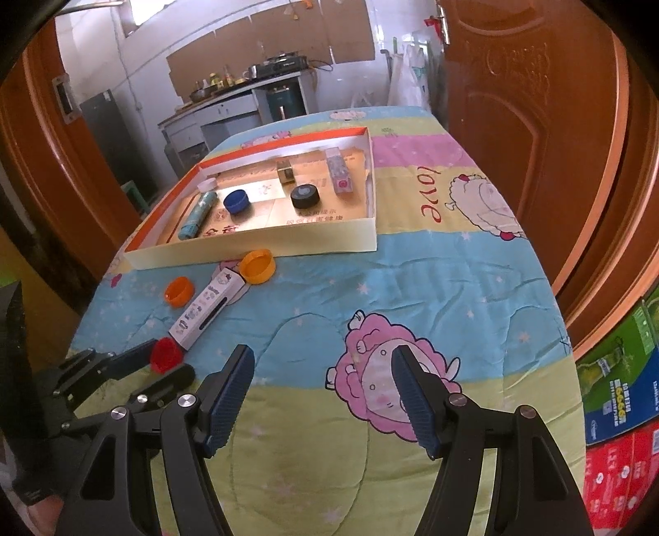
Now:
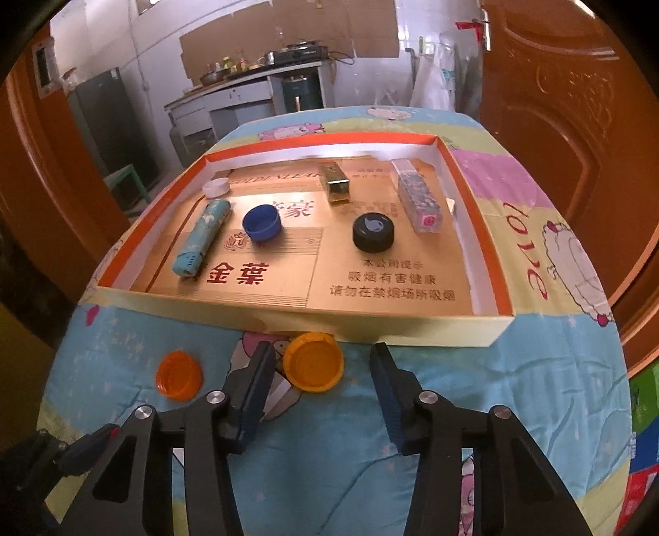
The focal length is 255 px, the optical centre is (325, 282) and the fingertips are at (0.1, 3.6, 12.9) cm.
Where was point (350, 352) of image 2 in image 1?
[282, 261]
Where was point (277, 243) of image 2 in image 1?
[245, 213]
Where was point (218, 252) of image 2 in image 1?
[209, 223]
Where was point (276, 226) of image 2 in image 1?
[244, 202]
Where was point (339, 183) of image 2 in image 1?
[284, 170]
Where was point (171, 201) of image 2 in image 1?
[175, 197]
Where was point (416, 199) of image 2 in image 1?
[333, 171]
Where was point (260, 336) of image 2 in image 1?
[230, 261]
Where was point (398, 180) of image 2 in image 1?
[327, 162]
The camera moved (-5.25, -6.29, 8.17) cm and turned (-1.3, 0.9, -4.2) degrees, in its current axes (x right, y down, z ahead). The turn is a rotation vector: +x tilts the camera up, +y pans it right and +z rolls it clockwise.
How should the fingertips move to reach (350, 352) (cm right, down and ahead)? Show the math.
In image 1: (282, 261)
Lens distortion: small
With the camera's turn undone = (282, 261) rotated by (1.3, -0.9, 4.2) degrees = (280, 252)
Parallax in y = 252 - 352 = -100 px
Pixels from centre = 252 - 282 = -30 px
Depth = (focal length * move down - pixels from centre * move ahead) / parallax = (255 * (-6.29) - (-30) * 8.17) / (-100) = (-1603.95 - (-245.1)) / (-100) = -1358.85 / (-100) = 13.6 cm
Right of the camera: about 1.4 cm
Down from the camera: about 3.9 cm
From the fingertips = (right, down, depth) - fingertips = (1.4, 3.9, 13.6) - (0.1, 3.6, 12.9) = (1.3, 0.3, 0.7) cm
Between the fingers? maybe
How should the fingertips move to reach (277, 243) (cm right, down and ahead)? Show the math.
In image 1: (245, 213)
Lens distortion: too large to triangulate
Estimated depth: about 18.9 cm
Right of the camera = (x - centre x) * depth / focal length = (277 - 325) * 18.9 / 255 = -3.6 cm
Down from the camera = (y - centre y) * depth / focal length = (243 - 282) * 18.9 / 255 = -2.9 cm
From the fingertips = (right, down, depth) - fingertips = (-3.6, -2.9, 18.9) - (0.1, 3.6, 12.9) = (-3.7, -6.5, 6.0) cm
Between the fingers? no
